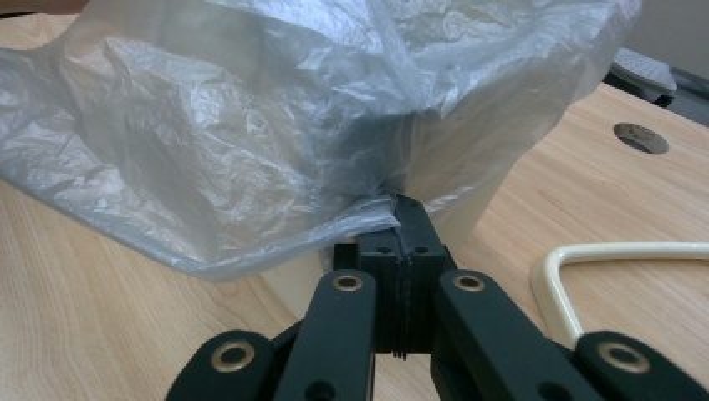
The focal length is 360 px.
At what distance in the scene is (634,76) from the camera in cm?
158.6

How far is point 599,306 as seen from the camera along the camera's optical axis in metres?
0.219

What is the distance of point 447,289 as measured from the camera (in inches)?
2.66

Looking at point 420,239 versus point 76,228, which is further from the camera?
point 76,228

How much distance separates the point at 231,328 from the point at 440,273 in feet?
0.485

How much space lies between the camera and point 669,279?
0.238m

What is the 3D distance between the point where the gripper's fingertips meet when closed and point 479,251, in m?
0.150

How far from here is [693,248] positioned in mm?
240

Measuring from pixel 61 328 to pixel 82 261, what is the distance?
40 millimetres

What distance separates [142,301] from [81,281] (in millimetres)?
39

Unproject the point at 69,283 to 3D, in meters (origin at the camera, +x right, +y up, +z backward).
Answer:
(-0.157, -0.046, -0.199)

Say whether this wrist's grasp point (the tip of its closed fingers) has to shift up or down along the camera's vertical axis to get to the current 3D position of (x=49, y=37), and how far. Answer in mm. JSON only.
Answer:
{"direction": "up", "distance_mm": 178}

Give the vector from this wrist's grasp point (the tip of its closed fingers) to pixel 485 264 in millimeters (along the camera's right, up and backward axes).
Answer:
(76, -35, -121)

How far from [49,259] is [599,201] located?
378 millimetres

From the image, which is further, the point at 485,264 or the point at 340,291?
the point at 485,264

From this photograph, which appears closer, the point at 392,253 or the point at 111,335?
the point at 392,253

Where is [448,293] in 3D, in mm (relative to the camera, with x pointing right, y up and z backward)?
(17, -17, -67)

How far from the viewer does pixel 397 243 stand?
86mm

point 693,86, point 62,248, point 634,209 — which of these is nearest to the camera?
point 62,248

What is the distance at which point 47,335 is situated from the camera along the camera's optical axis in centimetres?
18.0

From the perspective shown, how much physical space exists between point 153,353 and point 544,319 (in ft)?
0.699

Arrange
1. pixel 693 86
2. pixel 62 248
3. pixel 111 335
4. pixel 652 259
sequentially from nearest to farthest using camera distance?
pixel 111 335, pixel 62 248, pixel 652 259, pixel 693 86

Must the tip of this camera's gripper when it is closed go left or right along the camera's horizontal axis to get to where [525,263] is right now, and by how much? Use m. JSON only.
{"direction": "right", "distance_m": 0.104}

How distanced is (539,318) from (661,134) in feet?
0.926

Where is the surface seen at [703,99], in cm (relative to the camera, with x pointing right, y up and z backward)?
(157.2, 45.3, -162.6)

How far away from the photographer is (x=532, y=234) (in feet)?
0.834

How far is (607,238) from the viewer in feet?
0.846
